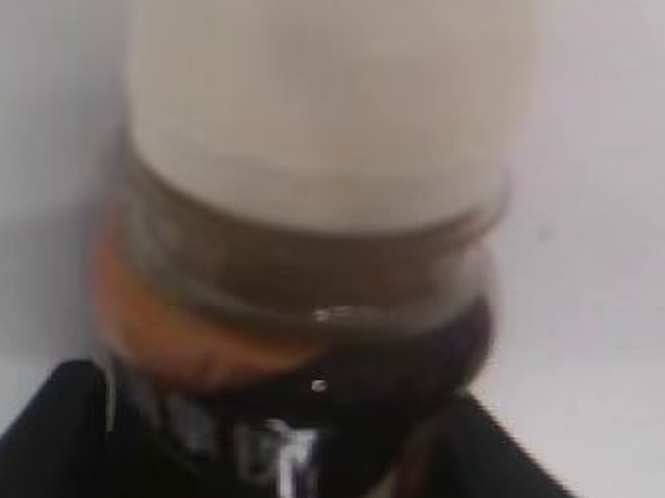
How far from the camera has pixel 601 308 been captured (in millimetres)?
126

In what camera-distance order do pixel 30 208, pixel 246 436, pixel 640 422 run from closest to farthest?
pixel 246 436
pixel 30 208
pixel 640 422

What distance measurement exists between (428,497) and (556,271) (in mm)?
38

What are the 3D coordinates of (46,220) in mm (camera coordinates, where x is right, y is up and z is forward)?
(-35, 3, 115)

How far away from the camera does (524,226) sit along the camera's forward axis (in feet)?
0.389

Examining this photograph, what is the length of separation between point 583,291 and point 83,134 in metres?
0.064

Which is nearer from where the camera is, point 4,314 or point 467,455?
point 467,455

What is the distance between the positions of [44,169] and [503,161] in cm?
5.3

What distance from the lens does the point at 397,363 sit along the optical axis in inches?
3.60

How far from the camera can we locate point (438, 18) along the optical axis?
0.096 meters

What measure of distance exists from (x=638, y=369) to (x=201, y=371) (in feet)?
0.225

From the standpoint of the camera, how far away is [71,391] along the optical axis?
108 millimetres

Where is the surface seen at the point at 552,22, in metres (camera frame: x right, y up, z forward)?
(0.023, 0.024, 0.104)

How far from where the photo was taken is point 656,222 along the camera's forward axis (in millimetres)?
119

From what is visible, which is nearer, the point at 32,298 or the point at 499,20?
the point at 499,20

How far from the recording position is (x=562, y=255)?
0.121 meters

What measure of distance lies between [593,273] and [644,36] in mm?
31

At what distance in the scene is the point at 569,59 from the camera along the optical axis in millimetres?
106

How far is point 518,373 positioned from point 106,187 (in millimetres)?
59

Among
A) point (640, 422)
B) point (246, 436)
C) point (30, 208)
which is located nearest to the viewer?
point (246, 436)

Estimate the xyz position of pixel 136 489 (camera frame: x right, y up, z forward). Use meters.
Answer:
(-0.018, -0.022, 0.090)

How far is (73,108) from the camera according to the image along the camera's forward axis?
107mm

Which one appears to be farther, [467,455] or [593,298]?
[593,298]
